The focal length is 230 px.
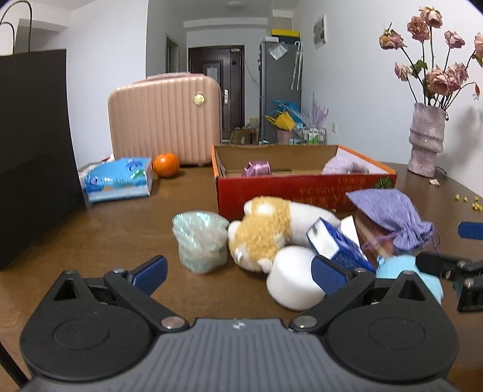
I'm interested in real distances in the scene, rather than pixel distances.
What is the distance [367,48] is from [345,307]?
1.667 meters

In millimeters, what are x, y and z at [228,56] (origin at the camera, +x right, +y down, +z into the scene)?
(-230, -3046, 4026)

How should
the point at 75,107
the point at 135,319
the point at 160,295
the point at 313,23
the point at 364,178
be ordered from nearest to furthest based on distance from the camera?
the point at 135,319 < the point at 160,295 < the point at 364,178 < the point at 313,23 < the point at 75,107

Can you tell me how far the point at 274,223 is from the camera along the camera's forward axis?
23.6 cm

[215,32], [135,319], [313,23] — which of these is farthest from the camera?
[215,32]

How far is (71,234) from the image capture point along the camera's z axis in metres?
0.289

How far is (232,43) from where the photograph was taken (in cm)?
384.7

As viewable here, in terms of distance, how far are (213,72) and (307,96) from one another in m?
2.588

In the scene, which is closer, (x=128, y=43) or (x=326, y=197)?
(x=326, y=197)

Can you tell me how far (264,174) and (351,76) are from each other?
1.580 meters

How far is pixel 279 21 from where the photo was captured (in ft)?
9.205

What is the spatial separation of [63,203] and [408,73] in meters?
0.999

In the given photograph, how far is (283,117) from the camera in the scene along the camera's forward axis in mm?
2592

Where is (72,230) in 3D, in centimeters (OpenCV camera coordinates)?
(-28.0, 4.9, 29.8)

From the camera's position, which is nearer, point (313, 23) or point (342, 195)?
point (342, 195)

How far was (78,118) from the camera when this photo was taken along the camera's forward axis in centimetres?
240.3

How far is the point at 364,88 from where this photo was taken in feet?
4.060

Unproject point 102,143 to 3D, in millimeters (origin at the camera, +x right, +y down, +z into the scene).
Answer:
(-1874, -795, 2588)

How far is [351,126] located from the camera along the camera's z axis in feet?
4.939

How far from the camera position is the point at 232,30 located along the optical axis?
3.677 meters

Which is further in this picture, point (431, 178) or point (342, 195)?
point (431, 178)

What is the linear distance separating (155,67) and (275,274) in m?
3.218

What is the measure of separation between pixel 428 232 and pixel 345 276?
174 mm
